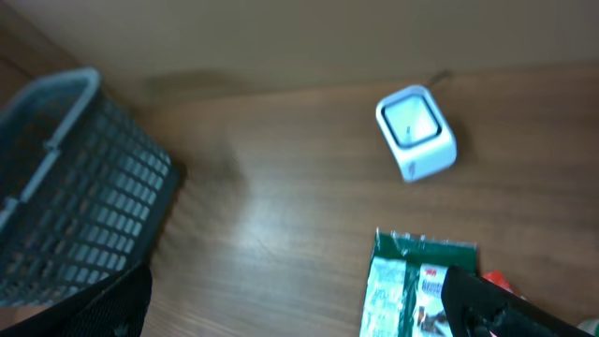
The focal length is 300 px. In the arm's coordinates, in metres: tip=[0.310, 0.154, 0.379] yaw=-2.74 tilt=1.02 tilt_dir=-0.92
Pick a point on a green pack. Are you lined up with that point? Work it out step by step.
Green pack: at (410, 261)
Going straight down, the gripper lands at: (401, 335)
Offset right in the picture ≈ 0.028 m
Offset up in the picture ≈ 0.094 m
Picture right, in the arm's axes = (cos(yaw), sin(yaw)) = (cos(-2.74), sin(-2.74)) = (-0.920, -0.391)
Picture up, in the arm's axes = (-sin(yaw), cos(yaw)) = (0.391, -0.920)
Move = offset right × picture right + offset up × picture up = 0.028 × (-0.920, -0.391) + 0.094 × (0.391, -0.920) = (0.011, -0.097) m
New position = tip + move = (0.310, 0.154) + (0.011, -0.097) = (0.321, 0.057) m
Distance to move = √(0.011² + (-0.097)²) = 0.098 m
Lined up (within 0.02 m)? 0.098 ≥ 0.02, so no
